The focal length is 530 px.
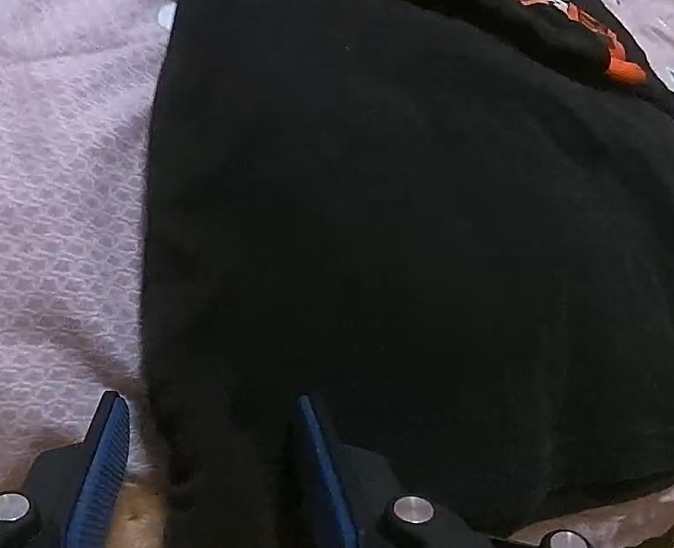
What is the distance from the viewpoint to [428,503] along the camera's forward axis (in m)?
0.082

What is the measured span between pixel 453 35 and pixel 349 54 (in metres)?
0.076

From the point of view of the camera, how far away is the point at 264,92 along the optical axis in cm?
14.1

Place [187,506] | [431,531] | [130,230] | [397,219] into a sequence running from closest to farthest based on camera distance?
1. [431,531]
2. [187,506]
3. [130,230]
4. [397,219]

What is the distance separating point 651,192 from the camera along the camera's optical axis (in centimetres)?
22.5

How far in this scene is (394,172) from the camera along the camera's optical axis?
149 millimetres

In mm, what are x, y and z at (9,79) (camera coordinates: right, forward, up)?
(-93, 127, 59)

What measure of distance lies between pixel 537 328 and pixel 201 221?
0.102m

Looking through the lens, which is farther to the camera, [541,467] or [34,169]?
[541,467]

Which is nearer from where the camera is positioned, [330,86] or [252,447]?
[252,447]

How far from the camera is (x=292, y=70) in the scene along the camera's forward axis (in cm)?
15.2

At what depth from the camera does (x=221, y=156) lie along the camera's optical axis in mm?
127

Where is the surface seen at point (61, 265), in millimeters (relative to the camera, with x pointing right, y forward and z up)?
(-62, 110, 2)

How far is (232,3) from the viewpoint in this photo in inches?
6.15

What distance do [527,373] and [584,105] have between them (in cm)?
15.5

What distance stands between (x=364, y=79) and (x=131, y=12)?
86mm

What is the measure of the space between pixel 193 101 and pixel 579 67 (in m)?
0.276

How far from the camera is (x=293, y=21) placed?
0.558 feet

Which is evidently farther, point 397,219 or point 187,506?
point 397,219

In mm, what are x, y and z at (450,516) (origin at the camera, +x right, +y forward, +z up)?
(20, 80, -39)

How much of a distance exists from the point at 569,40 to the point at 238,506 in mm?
329

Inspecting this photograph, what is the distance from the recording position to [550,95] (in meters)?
0.217

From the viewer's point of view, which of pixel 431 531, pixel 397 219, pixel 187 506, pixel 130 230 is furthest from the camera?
pixel 397 219
